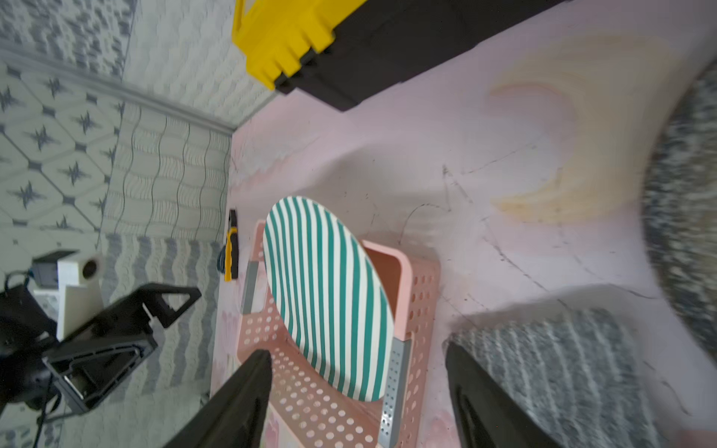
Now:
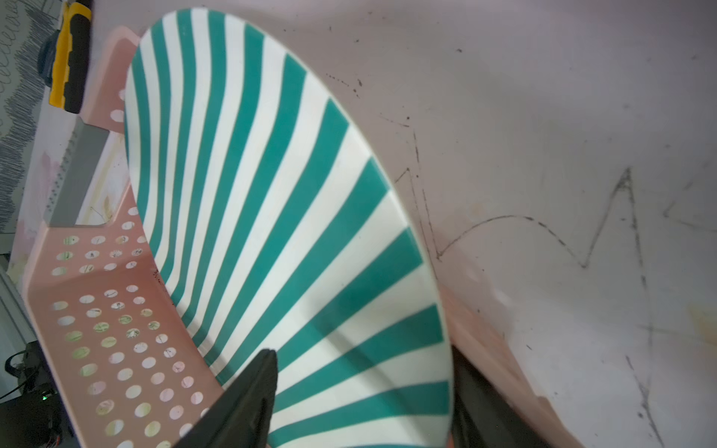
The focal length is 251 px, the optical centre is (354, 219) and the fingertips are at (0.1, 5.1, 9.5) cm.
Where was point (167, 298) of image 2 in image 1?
[295, 346]
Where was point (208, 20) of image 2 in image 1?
[285, 201]
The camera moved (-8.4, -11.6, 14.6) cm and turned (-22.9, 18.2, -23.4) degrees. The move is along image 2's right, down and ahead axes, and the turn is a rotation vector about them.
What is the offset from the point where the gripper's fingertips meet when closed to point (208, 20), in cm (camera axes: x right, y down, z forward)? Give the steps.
In image 1: (285, 201)
Lens distortion: small
With the camera's turn undone = (285, 201) rotated by (22.9, -18.2, 23.4) degrees = (212, 24)
Disparity in x = 212 - 208 = 4 px, too small to triangulate
Depth by eye ≈ 8.6 cm
Right of the camera ≈ -5.0 cm
Down from the camera ≈ -6.4 cm
From the fingertips = (right, down, depth) - fingertips = (-5.0, -6.4, 8.6) - (0.1, 5.1, 9.5) = (-5.1, -11.5, -0.9) cm
If I closed now, would that point be between the fingertips? no
